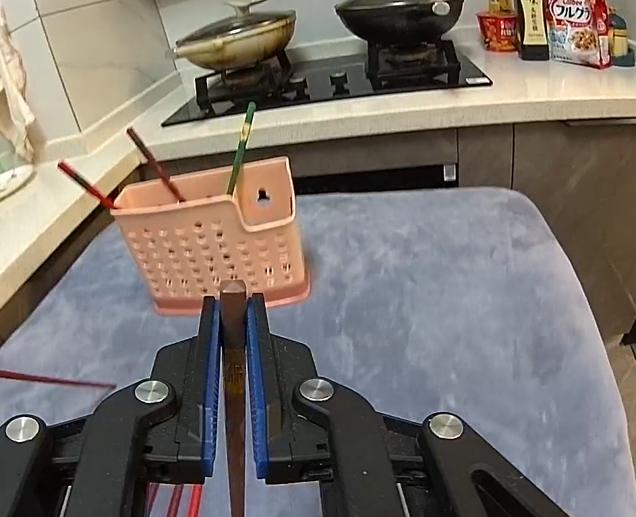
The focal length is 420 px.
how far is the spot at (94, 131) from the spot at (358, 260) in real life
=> Measured point to point, the spot at (358, 260) and the spot at (94, 131) are 745 mm apart.
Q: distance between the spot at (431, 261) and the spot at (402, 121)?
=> distance from the spot at (431, 261) to the spot at (402, 121) is roughly 357 mm
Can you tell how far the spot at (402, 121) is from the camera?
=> From the viewpoint of this photo, the spot at (402, 121) is 737 mm away.
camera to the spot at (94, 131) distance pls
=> Seen from the camera, the spot at (94, 131) lies at a depth of 867 mm.
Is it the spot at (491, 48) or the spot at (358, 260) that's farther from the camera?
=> Between the spot at (358, 260) and the spot at (491, 48), the one that lies farther from the camera is the spot at (491, 48).
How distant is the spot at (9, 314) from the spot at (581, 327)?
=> The spot at (581, 327) and the spot at (9, 314) sit about 746 mm from each other.
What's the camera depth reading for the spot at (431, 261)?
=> The z-distance from the camera to the spot at (431, 261) is 485 mm.
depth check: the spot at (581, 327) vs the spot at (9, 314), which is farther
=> Of the spot at (581, 327) and the spot at (9, 314), the more remote from the camera is the spot at (9, 314).
